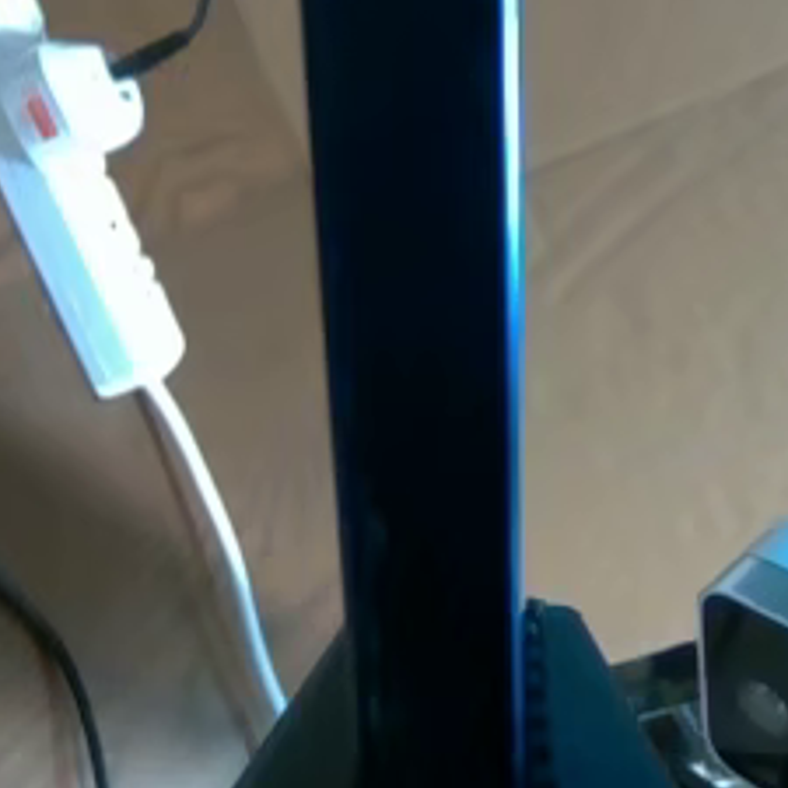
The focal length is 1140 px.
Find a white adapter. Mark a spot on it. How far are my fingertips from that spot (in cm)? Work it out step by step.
Where the fingertips would meet: at (466, 668), depth ≈ 9.5 cm
White adapter: at (54, 117), depth ≈ 46.9 cm
Forward = object depth - fingertip depth = 46.9 - 9.5 = 37.4 cm
Right of the fingertips ≈ -17.4 cm
Down from the fingertips ≈ -9.5 cm
Distance = √(forward² + right² + down²) = √(37.4² + (-17.4)² + (-9.5)²) = 42.3 cm
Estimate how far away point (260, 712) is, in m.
0.548
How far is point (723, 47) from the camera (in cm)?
87.9
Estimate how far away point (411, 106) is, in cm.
5.3
